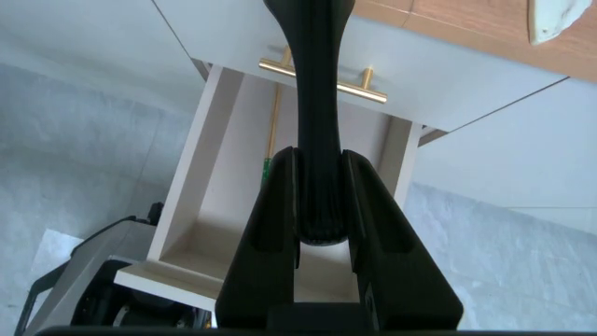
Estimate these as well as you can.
Looking at this photo, is the black utensil at (312,56) farther from the camera than the drawer at (233,187)? Write 1 for yes and 0 for no. -> 0
